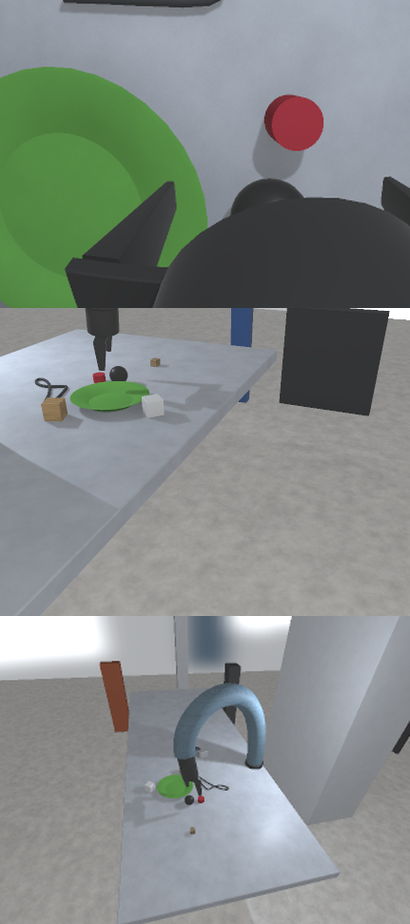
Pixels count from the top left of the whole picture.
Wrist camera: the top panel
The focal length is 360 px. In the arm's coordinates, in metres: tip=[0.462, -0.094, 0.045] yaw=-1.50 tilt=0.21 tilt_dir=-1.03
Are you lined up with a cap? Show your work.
Cap: at (294, 121)
Spot straight below the gripper: (255, 161)
Offset right in the picture ≈ 0.017 m
Offset up in the picture ≈ 0.024 m
Picture right, in the arm's axes = (cos(yaw), sin(yaw)) = (cos(-1.50), sin(-1.50)) = (0.071, -0.997)
Picture up, in the arm's axes = (-sin(yaw), cos(yaw)) = (0.997, 0.071)
Move = offset right × picture right + offset up × picture up = 0.017 × (0.071, -0.997) + 0.024 × (0.997, 0.071) = (0.025, -0.015) m
Target = tip + move = (0.462, -0.094) + (0.025, -0.015) = (0.487, -0.109) m
Distance to move = √(0.025² + (-0.015)²) = 0.029 m
Lined up (within 0.02 m)? 0.029 ≥ 0.02, so no
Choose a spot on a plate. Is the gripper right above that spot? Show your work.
Plate: at (57, 183)
Spot straight below the gripper: (255, 161)
Offset right in the picture ≈ -0.108 m
Offset up in the picture ≈ -0.008 m
Picture right, in the arm's axes = (cos(yaw), sin(yaw)) = (cos(-1.50), sin(-1.50)) = (0.071, -0.997)
Picture up, in the arm's axes = (-sin(yaw), cos(yaw)) = (0.997, 0.071)
Move = offset right × picture right + offset up × picture up = -0.108 × (0.071, -0.997) + (-0.008) × (0.997, 0.071) = (-0.016, 0.107) m
Target = tip + move = (0.462, -0.094) + (-0.016, 0.107) = (0.446, 0.013) m
Distance to move = √((-0.016)² + 0.107²) = 0.108 m
Lined up (within 0.02 m)? 0.108 ≥ 0.02, so no
